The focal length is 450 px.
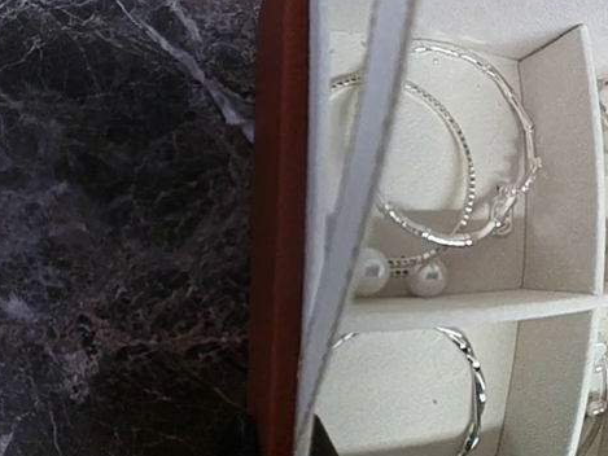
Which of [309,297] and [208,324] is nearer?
[309,297]

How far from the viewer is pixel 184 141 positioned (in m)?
0.119

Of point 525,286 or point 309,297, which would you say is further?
point 525,286

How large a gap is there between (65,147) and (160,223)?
0.036 metres

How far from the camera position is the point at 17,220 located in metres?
0.107

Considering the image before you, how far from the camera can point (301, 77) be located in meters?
0.070

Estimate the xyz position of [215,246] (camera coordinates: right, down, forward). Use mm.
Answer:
(-24, 5, 121)

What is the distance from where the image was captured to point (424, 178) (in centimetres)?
13.2

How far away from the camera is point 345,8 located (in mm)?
112

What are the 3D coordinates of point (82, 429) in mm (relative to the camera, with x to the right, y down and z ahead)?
(-63, 60, 110)

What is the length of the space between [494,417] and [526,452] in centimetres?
1.8

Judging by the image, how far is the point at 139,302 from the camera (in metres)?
0.115

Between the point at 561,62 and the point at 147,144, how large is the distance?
5.13 inches

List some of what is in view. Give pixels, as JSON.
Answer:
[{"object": "white ribbon strap", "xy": [374, 131]}]

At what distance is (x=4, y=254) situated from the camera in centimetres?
10.6

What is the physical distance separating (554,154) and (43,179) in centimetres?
15.5

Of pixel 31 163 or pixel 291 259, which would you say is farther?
pixel 31 163

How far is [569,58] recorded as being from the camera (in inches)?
4.56
